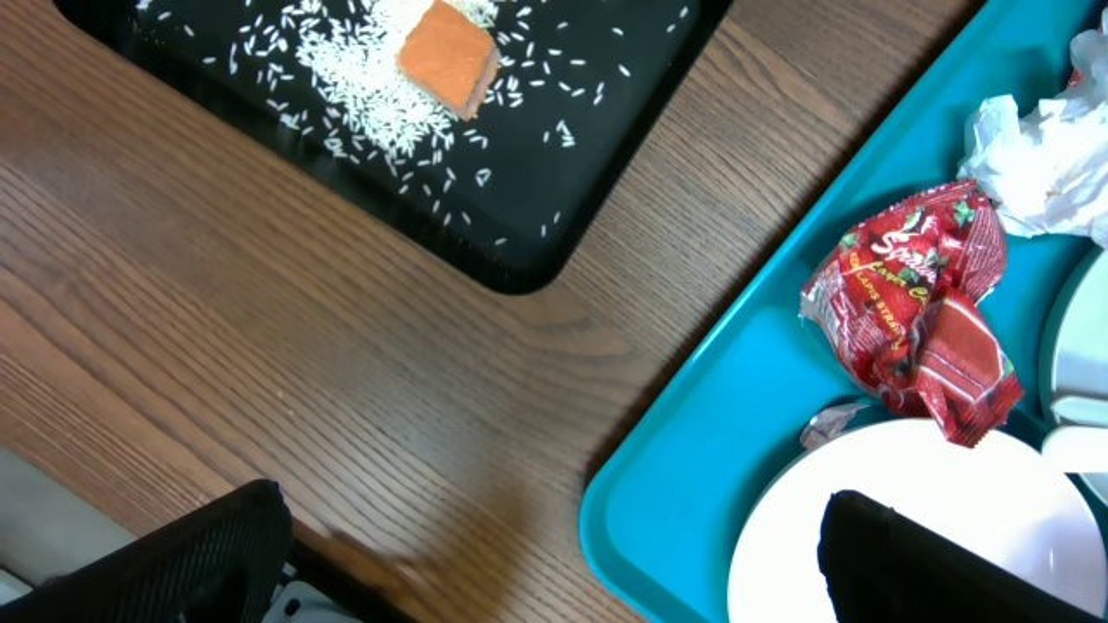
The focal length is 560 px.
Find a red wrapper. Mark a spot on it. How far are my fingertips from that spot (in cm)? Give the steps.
Where the fingertips would meet: at (550, 511), depth ≈ 9.5 cm
Red wrapper: at (897, 286), depth ≈ 26.6 cm
Ahead = object depth - fingertip depth = 26.6 - 9.5 = 17.1 cm
Right of the fingertips ≈ 16.4 cm
Down from the fingertips ≈ -4.6 cm
Total distance = √(ahead² + right² + down²) = √(17.1² + 16.4² + (-4.6)²) = 24.1 cm
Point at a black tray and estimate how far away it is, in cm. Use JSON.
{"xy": [509, 236], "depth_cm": 29.1}
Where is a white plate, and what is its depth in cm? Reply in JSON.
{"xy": [982, 494], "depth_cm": 29.0}
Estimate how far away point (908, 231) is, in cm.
26.2
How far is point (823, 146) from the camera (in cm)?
28.0
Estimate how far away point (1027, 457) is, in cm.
27.1
